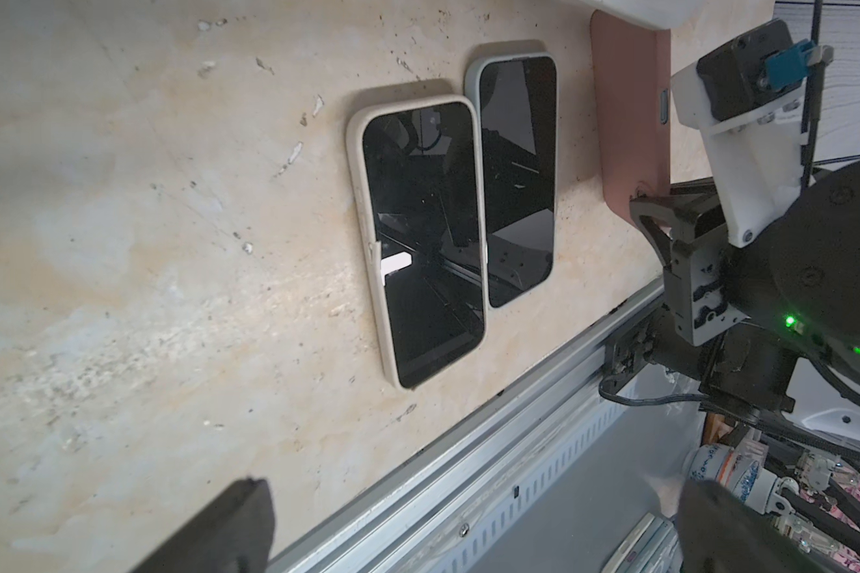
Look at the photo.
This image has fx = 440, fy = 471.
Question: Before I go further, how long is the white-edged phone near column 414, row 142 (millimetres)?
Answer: 146

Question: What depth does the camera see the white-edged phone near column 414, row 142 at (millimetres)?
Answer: 215

